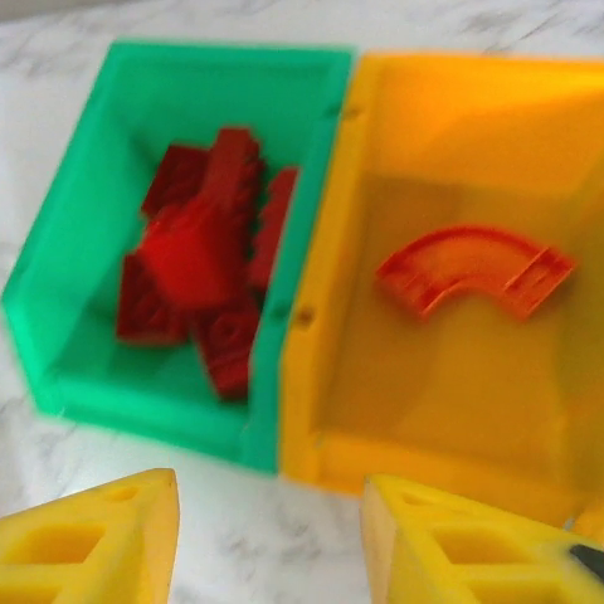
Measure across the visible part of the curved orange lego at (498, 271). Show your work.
Actual span ~ 8.5 cm
Edges: (378, 271), (570, 271)
Span in pixels = 570 - 378 = 192 px
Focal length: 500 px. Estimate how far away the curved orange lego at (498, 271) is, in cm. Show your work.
Distance = focal length * actual span / span in pixels = 500 * 8.5 / 192 = 22.1 cm
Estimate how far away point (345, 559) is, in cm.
21.7
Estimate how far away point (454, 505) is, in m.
0.075
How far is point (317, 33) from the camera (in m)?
0.322
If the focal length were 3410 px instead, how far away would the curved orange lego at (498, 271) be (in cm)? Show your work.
Distance = focal length * actual span / span in pixels = 3410 * 8.5 / 192 = 151.0 cm
